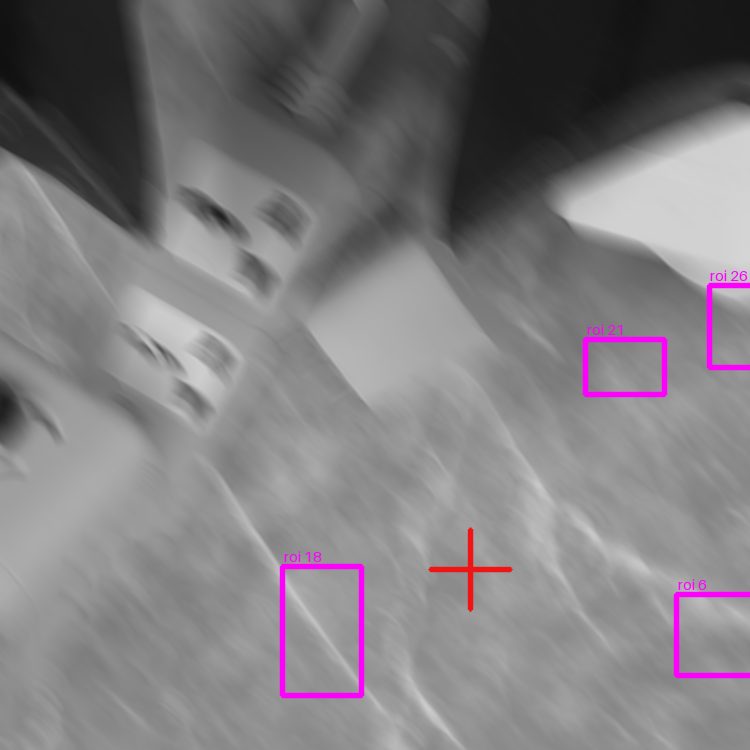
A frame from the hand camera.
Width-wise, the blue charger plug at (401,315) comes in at 45 millimeters.
